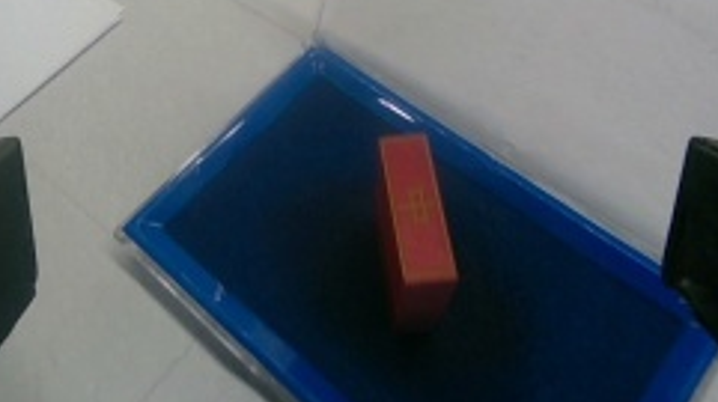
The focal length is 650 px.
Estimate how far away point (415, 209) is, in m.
0.13
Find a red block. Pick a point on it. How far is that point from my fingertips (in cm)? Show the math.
Where the fingertips would meet: pixel (339, 159), depth ≈ 11.2 cm
Red block: pixel (418, 230), depth ≈ 12.9 cm
Forward = object depth - fingertip depth = 12.9 - 11.2 = 1.7 cm
Right of the fingertips ≈ 1.7 cm
Down from the fingertips ≈ 1.5 cm
Straight-line distance = sqrt(forward^2 + right^2 + down^2) = sqrt(1.7^2 + 1.7^2 + 1.5^2) = 2.8 cm
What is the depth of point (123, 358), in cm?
17.8
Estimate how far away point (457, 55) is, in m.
0.22
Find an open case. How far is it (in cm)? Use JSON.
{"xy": [284, 162], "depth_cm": 18.5}
